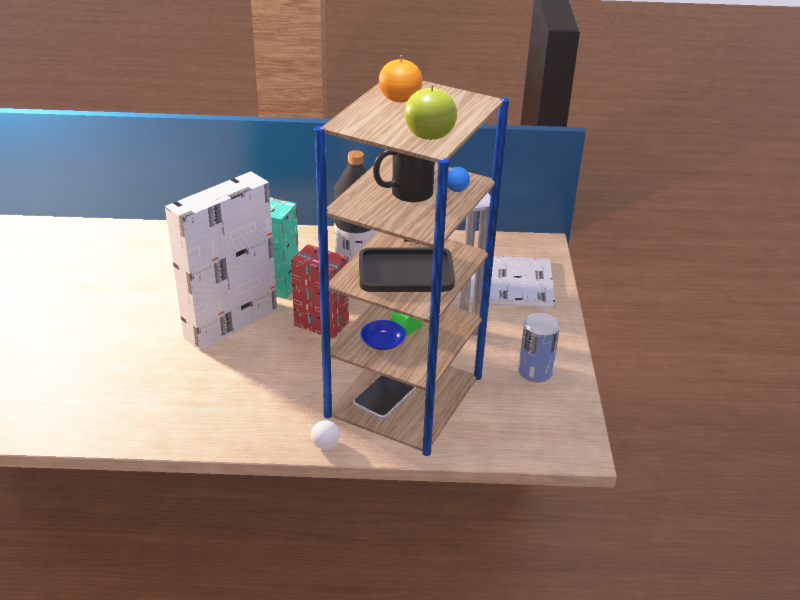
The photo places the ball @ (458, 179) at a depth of 5 ft.
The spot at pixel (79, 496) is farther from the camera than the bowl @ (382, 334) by 3 ft.
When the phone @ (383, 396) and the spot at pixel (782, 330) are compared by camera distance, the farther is the spot at pixel (782, 330).
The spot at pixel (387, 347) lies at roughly 5 ft from the camera.
